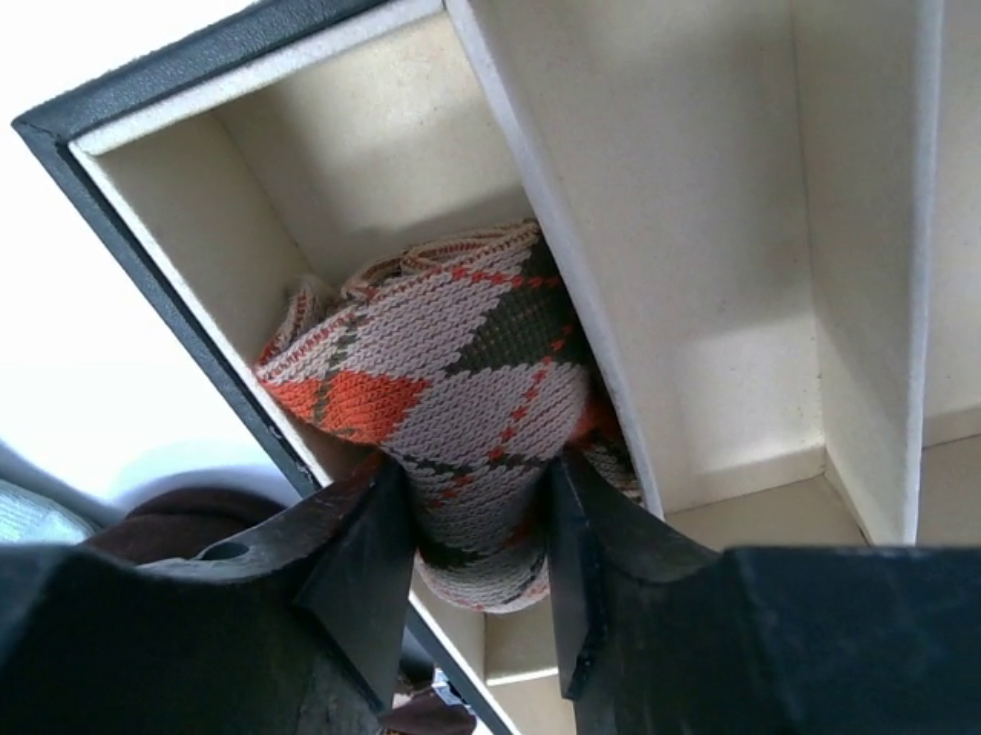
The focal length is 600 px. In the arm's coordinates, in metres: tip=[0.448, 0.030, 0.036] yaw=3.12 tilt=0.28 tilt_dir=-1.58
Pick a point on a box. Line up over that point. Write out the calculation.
Box: at (146, 276)
Spot straight below the gripper: (481, 439)
Offset right in the picture ≈ -0.053 m
Offset up in the picture ≈ 0.056 m
Picture right, in the arm's axes = (cos(yaw), sin(yaw)) = (cos(3.12), sin(3.12)) = (-1.000, 0.022)
Picture up, in the arm's axes = (-sin(yaw), cos(yaw)) = (-0.022, -1.000)
Move = offset right * picture right + offset up * picture up = -0.053 * (-1.000, 0.022) + 0.056 * (-0.022, -1.000) = (0.052, -0.057) m
New position = tip + move = (0.448, 0.030) + (0.052, -0.057) = (0.500, -0.027) m
Distance to move = sqrt(0.052^2 + (-0.057)^2) = 0.077 m
Lined up before the move (within 0.02 m)? 0.077 >= 0.02, so no
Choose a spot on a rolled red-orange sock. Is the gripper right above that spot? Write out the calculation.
Rolled red-orange sock: at (445, 352)
Spot straight below the gripper: (481, 439)
Offset right in the picture ≈ -0.005 m
Offset up in the picture ≈ 0.041 m
Picture right, in the arm's axes = (cos(yaw), sin(yaw)) = (cos(3.12), sin(3.12)) = (-1.000, 0.022)
Picture up, in the arm's axes = (-sin(yaw), cos(yaw)) = (-0.022, -1.000)
Move = offset right * picture right + offset up * picture up = -0.005 * (-1.000, 0.022) + 0.041 * (-0.022, -1.000) = (0.004, -0.041) m
New position = tip + move = (0.448, 0.030) + (0.004, -0.041) = (0.452, -0.011) m
Distance to move = sqrt(0.004^2 + (-0.041)^2) = 0.041 m
Lined up (within 0.02 m)? 0.041 >= 0.02, so no
